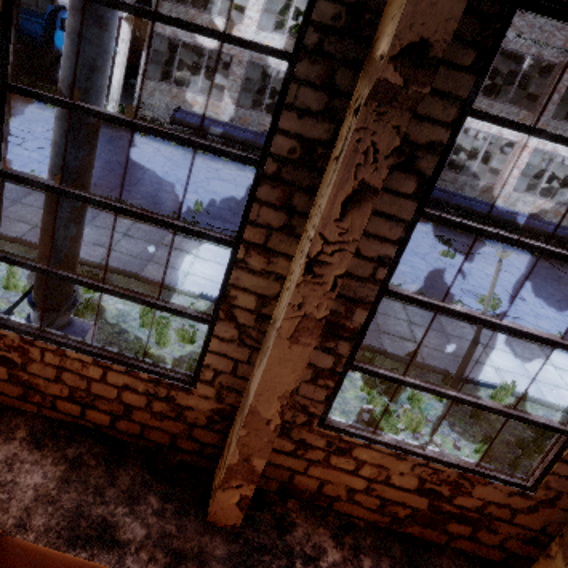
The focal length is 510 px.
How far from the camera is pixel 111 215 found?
14035 mm

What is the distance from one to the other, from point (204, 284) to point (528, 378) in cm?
834

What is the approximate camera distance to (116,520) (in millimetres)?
6039

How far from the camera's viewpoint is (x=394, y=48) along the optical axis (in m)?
3.74

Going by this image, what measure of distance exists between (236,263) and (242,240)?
0.29 metres

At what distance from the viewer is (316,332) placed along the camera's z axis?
16.9ft

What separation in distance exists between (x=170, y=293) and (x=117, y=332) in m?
2.02

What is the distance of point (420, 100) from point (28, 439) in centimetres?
607

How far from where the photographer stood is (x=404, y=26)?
12.0ft

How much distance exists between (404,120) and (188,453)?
5179 mm

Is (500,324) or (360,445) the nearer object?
(500,324)

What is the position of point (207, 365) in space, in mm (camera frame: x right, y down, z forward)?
(-983, 988, 6387)

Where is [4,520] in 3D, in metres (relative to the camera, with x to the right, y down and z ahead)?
(-3.11, 2.59, 5.57)

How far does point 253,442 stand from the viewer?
5854mm

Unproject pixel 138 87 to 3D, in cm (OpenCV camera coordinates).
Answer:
(-699, -944, 2317)

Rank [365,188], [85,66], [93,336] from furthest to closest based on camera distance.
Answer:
[93,336]
[85,66]
[365,188]

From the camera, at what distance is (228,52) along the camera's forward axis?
73.4 feet

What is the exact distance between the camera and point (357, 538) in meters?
7.23

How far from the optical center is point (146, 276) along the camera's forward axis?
38.7 ft

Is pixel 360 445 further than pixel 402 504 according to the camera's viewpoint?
No

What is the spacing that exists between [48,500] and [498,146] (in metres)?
50.6

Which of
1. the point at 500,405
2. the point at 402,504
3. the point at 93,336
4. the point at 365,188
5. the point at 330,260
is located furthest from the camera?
the point at 93,336

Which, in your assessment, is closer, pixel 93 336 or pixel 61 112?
pixel 61 112
